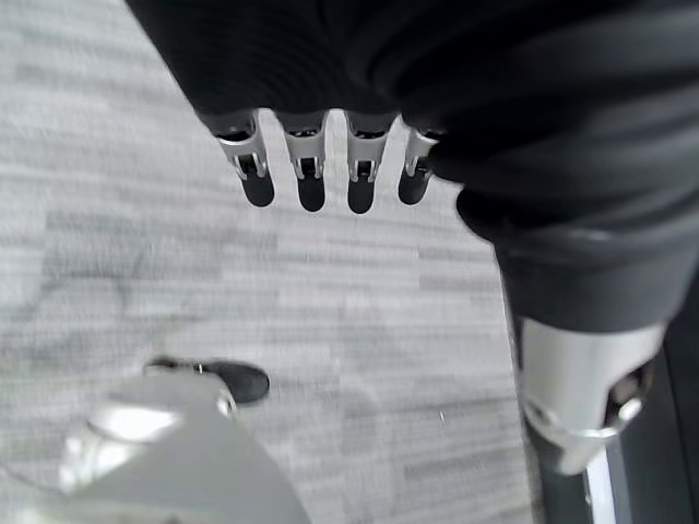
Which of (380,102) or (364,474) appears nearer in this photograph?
(380,102)

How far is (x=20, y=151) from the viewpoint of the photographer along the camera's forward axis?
519 millimetres

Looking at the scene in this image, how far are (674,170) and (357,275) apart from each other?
0.646 meters

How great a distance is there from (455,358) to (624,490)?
15.66 inches

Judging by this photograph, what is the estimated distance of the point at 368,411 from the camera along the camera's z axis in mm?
655

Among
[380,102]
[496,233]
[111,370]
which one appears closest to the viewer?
[496,233]

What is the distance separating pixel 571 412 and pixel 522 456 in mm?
858

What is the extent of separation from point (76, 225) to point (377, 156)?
0.592 metres

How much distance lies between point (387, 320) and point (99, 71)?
0.676 meters

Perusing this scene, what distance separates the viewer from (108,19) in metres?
0.596

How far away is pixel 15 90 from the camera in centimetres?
52.9

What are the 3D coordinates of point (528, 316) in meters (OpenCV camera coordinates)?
(0.033, 0.007, 0.067)

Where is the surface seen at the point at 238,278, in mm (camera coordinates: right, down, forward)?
(-213, -6, 606)

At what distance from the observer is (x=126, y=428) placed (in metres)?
0.232

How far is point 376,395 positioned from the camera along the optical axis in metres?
0.666

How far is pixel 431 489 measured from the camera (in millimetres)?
677

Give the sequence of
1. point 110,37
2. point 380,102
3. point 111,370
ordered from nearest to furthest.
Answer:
1. point 380,102
2. point 111,370
3. point 110,37

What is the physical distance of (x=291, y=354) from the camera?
2.028 ft

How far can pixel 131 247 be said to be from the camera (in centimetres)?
55.4

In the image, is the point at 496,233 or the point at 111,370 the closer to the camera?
the point at 496,233

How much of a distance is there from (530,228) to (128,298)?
2.046ft

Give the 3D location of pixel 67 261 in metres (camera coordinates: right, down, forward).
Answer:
(-0.444, -0.032, 0.519)

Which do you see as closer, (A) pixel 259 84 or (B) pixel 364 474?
(A) pixel 259 84
